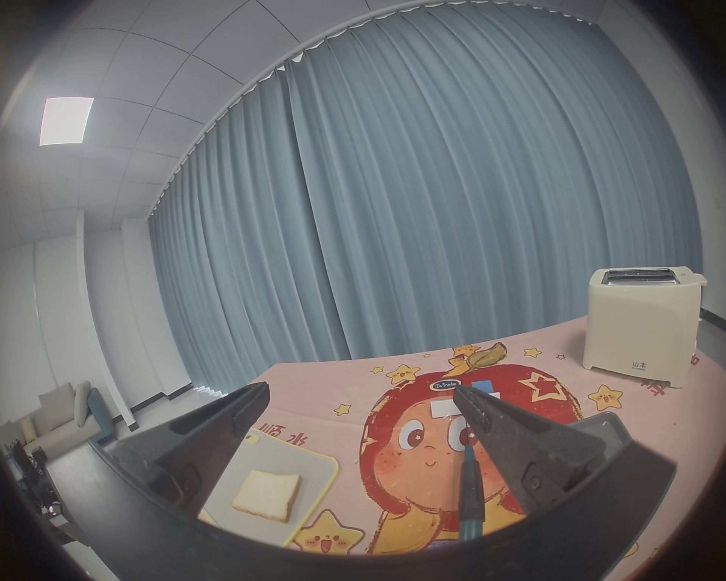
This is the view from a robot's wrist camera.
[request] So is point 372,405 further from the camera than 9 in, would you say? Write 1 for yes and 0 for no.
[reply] 1
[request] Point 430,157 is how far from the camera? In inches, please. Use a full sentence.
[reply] The depth of point 430,157 is 33.2 in.
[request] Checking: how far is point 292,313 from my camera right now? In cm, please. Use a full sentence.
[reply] Seen from the camera, point 292,313 lies at a depth of 129.1 cm.
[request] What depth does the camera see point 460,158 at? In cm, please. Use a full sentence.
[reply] From where the picture was taken, point 460,158 is about 78.9 cm away.
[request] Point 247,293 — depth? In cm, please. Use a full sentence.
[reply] Point 247,293 lies at roughly 142.1 cm from the camera.
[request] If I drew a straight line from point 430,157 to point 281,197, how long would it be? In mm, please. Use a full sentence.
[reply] From point 430,157 to point 281,197 it is 916 mm.
